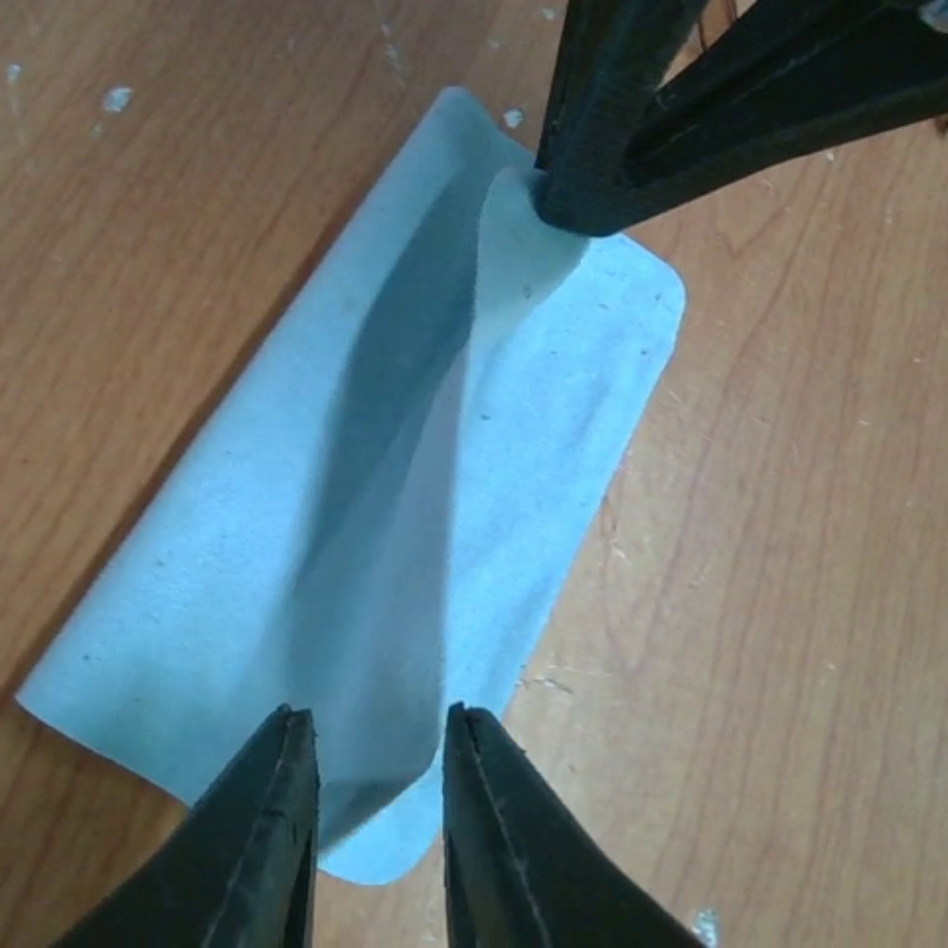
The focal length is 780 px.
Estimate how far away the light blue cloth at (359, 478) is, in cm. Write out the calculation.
True size ≈ 6.8 cm
Opposite edges: (232, 391), (550, 611)
Size in pixels = √((550 - 232)² + (611 - 391)²) = 387 px
Depth = focal length × true size / size in pixels = 780 × 6.8 / 387 = 13.7 cm
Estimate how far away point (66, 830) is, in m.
0.113
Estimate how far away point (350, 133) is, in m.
0.152
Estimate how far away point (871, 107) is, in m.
0.105
